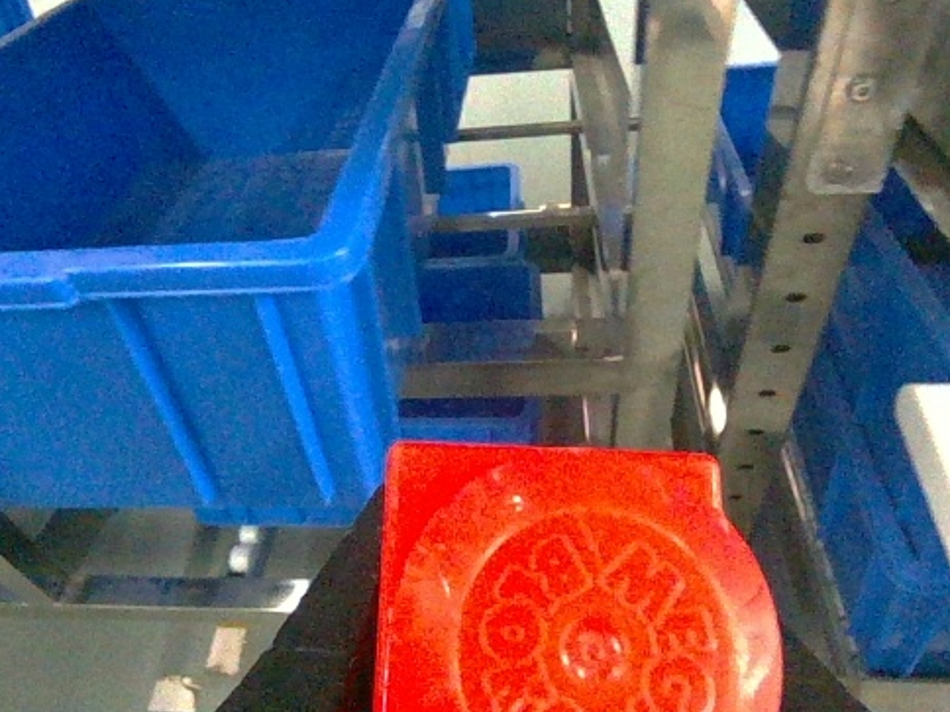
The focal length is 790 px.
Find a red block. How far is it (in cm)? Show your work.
Pixel: (576, 626)
Edge pixels: (380, 616), (780, 630)
Size in pixels = √((780 − 380)² + (630 − 616)²) = 400 px
True size ≈ 3.4 cm
Distance = focal length × true size ÷ size in pixels = 790 × 3.4 ÷ 400 = 6.7 cm
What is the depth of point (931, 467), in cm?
38.1
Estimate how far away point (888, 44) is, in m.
0.37
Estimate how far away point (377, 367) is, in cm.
38.8
